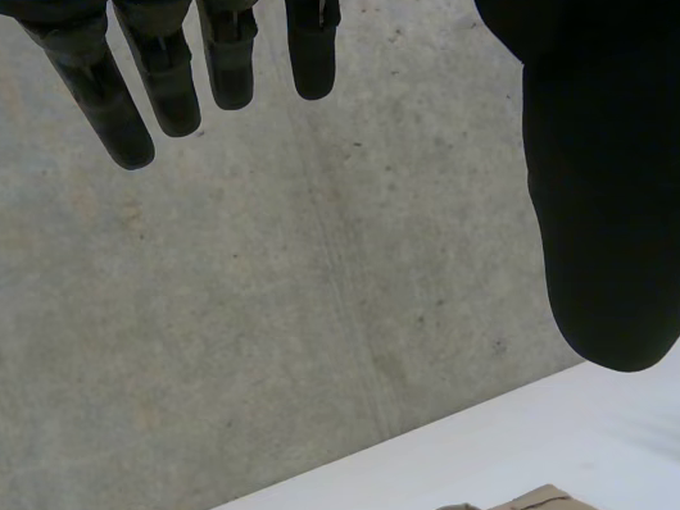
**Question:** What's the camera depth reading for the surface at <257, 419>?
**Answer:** The depth is 0.679m.

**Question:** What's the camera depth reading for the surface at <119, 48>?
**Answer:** The depth is 0.660m.

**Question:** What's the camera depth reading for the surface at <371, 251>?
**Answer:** The depth is 0.737m.

